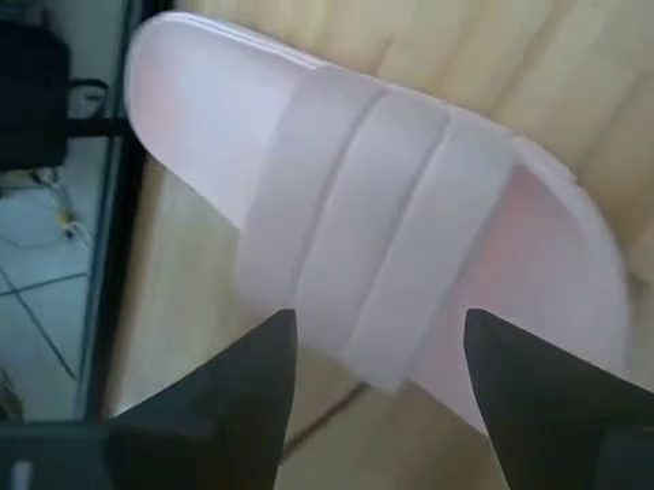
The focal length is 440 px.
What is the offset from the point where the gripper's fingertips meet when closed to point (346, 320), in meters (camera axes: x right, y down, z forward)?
(-0.008, 0.007, 0.044)

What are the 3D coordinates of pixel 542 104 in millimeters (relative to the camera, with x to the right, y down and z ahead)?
(71, -47, 142)

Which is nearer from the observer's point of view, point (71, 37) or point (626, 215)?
point (626, 215)

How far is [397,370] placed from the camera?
15.2 centimetres

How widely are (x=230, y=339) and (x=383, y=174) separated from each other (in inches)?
7.61

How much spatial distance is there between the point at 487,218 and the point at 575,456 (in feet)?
0.254

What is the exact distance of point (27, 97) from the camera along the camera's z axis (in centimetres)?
196.3

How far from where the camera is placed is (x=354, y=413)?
0.233m

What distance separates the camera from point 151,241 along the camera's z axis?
1.058 feet

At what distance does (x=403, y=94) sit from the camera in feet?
0.450

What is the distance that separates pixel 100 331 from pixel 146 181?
0.452ft

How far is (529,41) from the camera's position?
0.461ft

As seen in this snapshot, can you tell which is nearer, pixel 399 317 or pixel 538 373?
pixel 538 373

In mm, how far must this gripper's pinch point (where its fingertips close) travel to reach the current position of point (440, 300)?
37

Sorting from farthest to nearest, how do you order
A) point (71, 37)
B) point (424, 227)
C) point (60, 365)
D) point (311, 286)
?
point (60, 365) → point (71, 37) → point (311, 286) → point (424, 227)

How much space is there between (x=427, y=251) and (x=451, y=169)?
0.084 feet

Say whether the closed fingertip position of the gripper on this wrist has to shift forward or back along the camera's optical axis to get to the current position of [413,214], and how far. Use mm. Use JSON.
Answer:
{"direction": "forward", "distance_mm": 24}

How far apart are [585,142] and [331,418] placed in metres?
0.188

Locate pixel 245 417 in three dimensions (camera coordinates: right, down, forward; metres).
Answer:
(-0.012, 0.026, 0.066)

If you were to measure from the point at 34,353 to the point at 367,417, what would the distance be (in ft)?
11.687

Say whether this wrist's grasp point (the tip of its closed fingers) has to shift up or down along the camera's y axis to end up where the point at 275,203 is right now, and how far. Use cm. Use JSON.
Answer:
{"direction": "up", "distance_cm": 3.3}

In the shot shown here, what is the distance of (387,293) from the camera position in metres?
0.143

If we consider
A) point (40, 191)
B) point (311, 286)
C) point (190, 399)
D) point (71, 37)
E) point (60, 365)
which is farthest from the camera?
point (60, 365)

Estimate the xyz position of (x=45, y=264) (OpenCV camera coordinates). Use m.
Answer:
(-1.677, 0.119, 2.676)

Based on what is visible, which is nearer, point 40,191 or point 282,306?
point 282,306

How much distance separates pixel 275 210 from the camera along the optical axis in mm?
148

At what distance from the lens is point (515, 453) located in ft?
0.263
